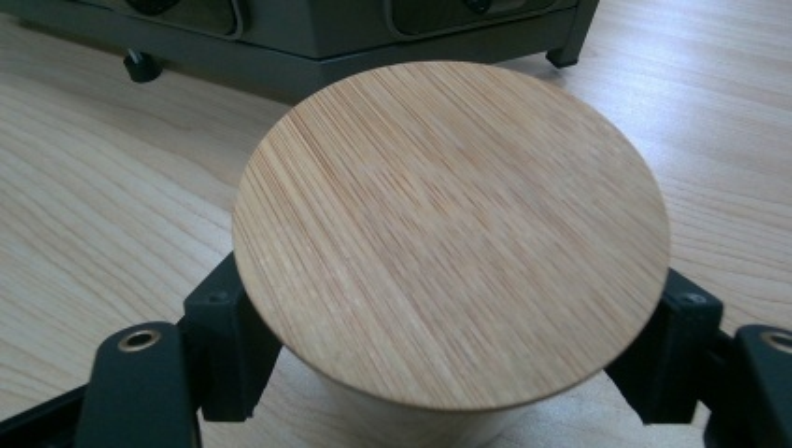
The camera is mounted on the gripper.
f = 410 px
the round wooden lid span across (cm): 6.9
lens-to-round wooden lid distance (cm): 6.6
